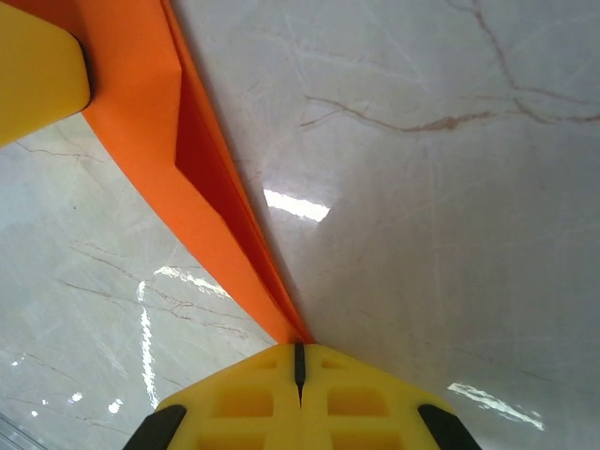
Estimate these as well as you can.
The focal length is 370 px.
Check: the orange paper @ (160,112) nearer than 170 millimetres to camera?
A. Yes
B. No
Answer: A
how far away is point (248,44) from the camera in this shot
A. 108 millimetres
B. 40 millimetres
C. 66 millimetres
Answer: C
What's the range from the camera to point (221,348)?
A. 498 millimetres
B. 51 millimetres
C. 108 millimetres
D. 232 millimetres
Answer: C
Find the distance between point (112,197) and the camera.
A. 53 millimetres
B. 100 millimetres
C. 28 millimetres
Answer: B
